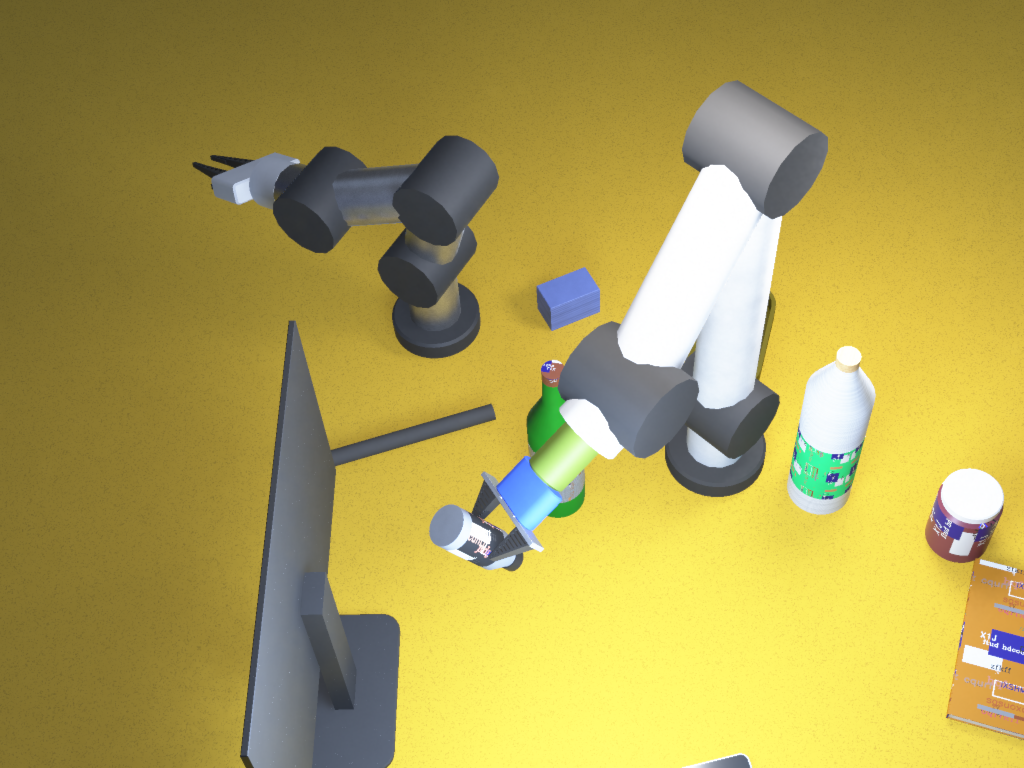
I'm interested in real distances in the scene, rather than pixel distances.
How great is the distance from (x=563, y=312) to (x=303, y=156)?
0.583 m

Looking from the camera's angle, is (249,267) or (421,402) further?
(249,267)

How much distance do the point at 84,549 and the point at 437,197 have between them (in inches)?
27.99

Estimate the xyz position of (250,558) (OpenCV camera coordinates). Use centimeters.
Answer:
(-36.5, 24.4, 204.7)

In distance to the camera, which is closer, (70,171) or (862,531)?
(862,531)

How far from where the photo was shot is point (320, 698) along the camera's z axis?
1909mm

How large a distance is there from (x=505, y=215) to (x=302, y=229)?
1.508 feet

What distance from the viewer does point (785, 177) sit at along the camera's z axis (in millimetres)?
1570

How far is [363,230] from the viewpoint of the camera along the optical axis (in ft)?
7.861

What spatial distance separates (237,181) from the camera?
212.2 centimetres

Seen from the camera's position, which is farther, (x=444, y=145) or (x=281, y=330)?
(x=281, y=330)

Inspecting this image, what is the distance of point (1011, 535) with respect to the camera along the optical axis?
2.011 m

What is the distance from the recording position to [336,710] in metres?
1.898

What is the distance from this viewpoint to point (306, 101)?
2.581 m

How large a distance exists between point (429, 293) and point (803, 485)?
592 mm

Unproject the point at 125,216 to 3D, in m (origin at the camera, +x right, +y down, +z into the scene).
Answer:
(-0.644, -0.279, 2.440)

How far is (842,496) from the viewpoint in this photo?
201.9cm
